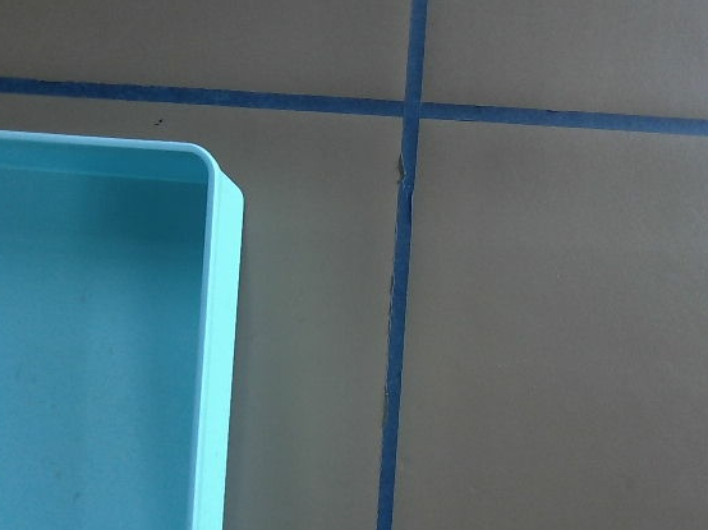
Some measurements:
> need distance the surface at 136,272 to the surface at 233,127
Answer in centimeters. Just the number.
11.2
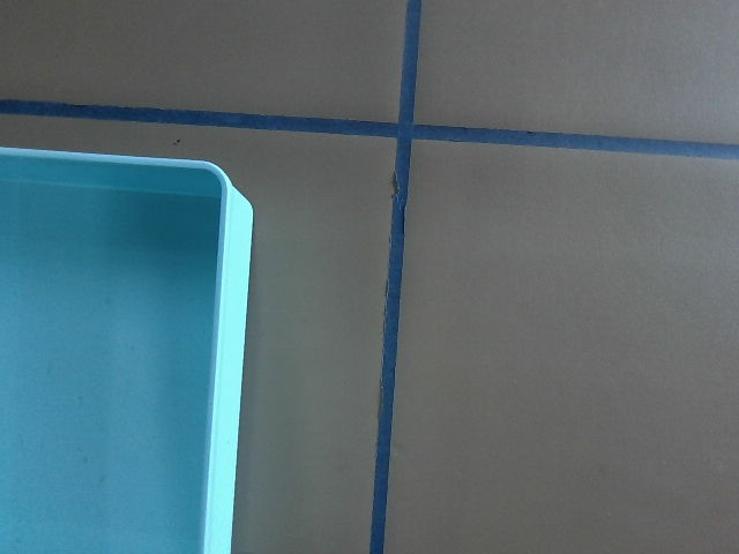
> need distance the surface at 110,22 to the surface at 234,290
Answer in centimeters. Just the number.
21.6
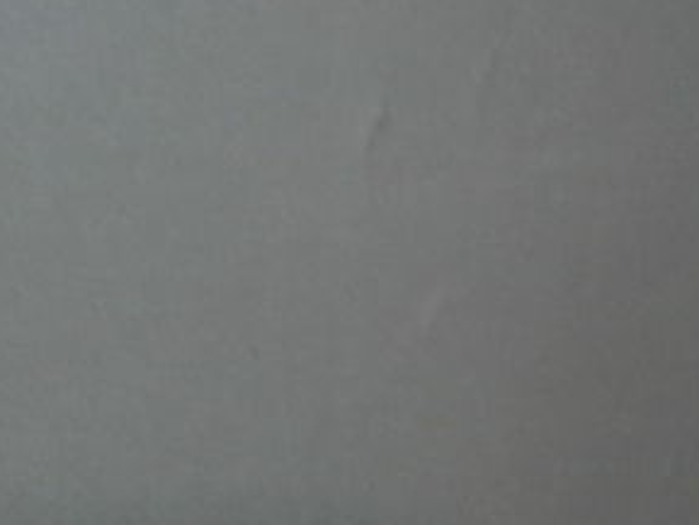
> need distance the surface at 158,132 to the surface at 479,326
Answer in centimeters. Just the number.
5.9
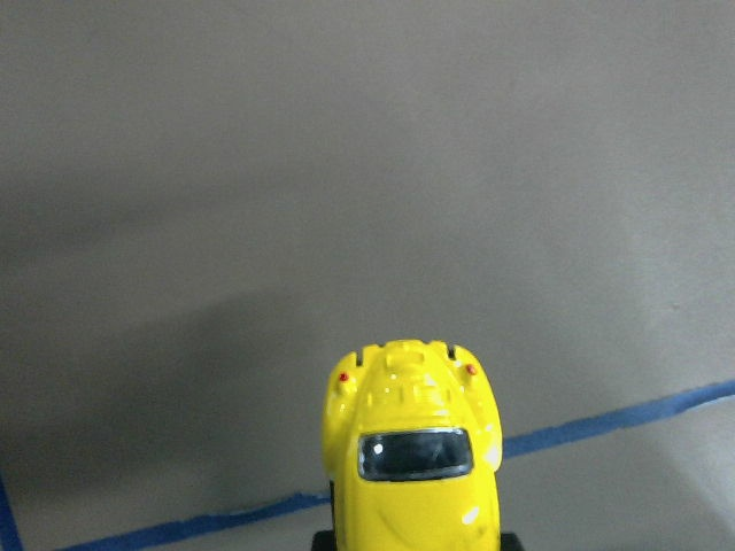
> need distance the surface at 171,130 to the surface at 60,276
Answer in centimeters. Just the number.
8.6
